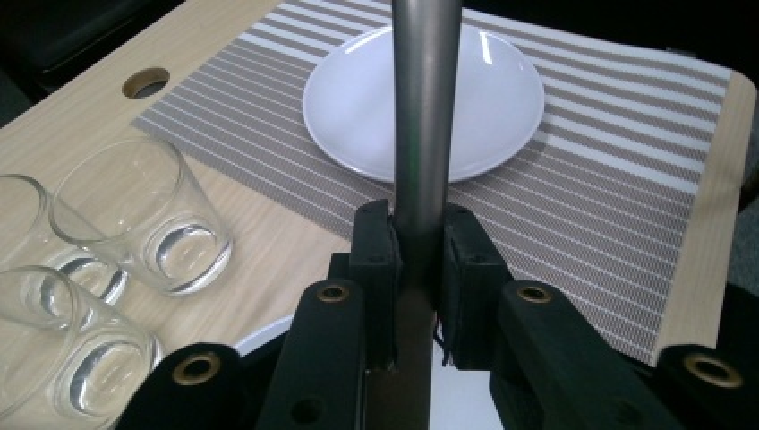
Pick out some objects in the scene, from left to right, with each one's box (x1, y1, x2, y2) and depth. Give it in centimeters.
- clear drinking glass: [0, 267, 161, 430], 16.8 cm
- clear drinking glass: [50, 138, 233, 296], 27.2 cm
- striped placemat: [134, 0, 730, 362], 27.4 cm
- white plate: [235, 315, 503, 430], 20.6 cm
- white plate: [303, 25, 544, 183], 34.4 cm

